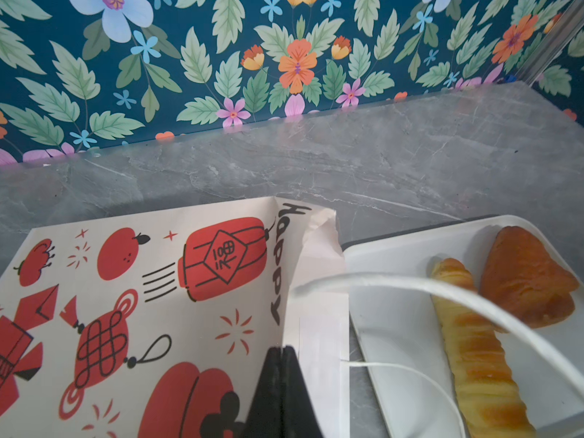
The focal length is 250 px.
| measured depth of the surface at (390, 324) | 0.29 m |
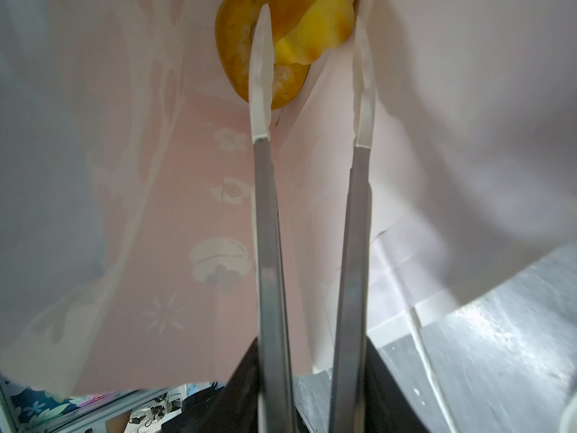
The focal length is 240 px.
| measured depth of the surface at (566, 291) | 0.10 m |
